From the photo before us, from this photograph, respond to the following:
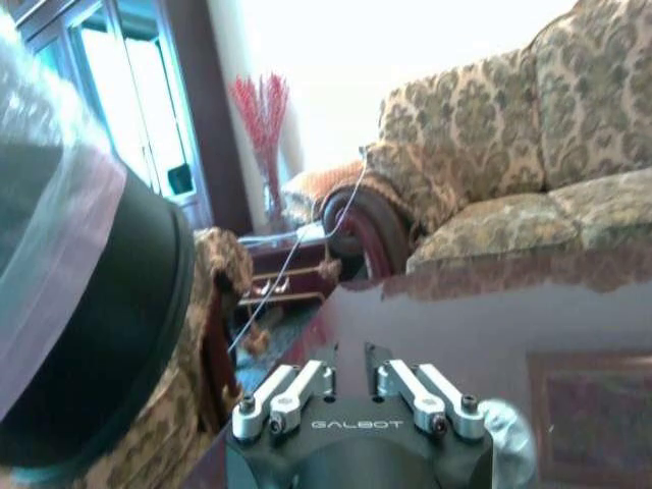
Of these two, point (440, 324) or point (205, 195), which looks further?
point (205, 195)

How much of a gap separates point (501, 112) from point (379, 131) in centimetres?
57.9

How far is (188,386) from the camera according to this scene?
84.8cm

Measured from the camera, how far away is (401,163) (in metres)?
1.31

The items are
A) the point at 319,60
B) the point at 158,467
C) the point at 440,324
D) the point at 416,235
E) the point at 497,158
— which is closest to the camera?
the point at 440,324

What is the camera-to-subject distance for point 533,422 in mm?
314

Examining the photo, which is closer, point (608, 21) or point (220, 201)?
point (608, 21)

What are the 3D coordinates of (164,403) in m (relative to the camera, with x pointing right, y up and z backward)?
(-0.379, -0.264, -0.756)

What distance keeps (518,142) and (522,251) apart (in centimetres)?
64.9

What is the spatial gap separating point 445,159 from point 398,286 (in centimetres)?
101.6

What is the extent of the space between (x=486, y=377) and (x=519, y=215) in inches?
35.06

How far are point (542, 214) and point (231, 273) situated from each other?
101.9 centimetres

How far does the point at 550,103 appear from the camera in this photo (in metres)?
1.43

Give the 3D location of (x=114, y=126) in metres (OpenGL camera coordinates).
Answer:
(-1.534, 0.665, -2.343)

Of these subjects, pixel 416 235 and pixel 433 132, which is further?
pixel 433 132

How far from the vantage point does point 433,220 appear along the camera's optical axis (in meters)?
1.25

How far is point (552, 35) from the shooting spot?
56.96 inches

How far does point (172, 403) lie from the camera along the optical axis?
776 mm

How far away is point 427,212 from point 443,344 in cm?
82.9

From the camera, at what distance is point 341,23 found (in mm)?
2014

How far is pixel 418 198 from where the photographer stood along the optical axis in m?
1.27

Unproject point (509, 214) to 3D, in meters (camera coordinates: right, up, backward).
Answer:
(0.642, 0.097, -1.169)

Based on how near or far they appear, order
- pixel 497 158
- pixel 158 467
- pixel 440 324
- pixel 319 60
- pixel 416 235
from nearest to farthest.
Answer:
pixel 440 324, pixel 158 467, pixel 416 235, pixel 497 158, pixel 319 60
